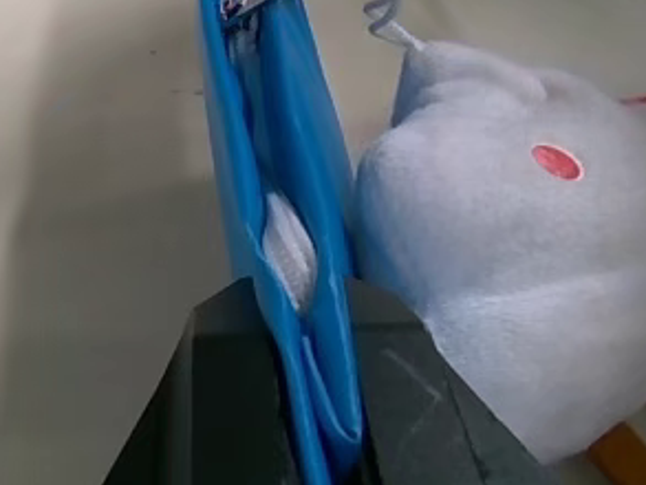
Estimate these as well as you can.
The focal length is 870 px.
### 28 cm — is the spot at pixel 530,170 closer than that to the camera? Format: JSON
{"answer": true}

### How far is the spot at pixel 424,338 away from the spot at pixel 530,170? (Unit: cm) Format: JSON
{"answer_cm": 6.5}

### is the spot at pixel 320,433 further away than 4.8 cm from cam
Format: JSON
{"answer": true}

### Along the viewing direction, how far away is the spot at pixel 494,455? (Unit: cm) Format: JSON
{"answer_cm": 6.8}

